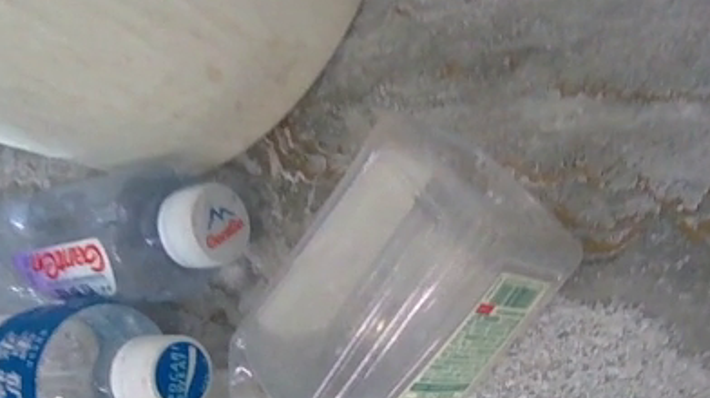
Sorting the white cap @ (203, 219) and the bottle @ (428, 261) by pixel x in descending order, which comes first, the white cap @ (203, 219) or the bottle @ (428, 261)? -> the bottle
Should I tell a person facing the camera to turn to their left from the bottle @ (428, 261) to find the white cap @ (203, 219)? -> no
If a ripple spread out evenly in all directions from the camera, which object would it pass first, the white cap @ (203, 219) or the bottle @ (428, 261)? -> the bottle
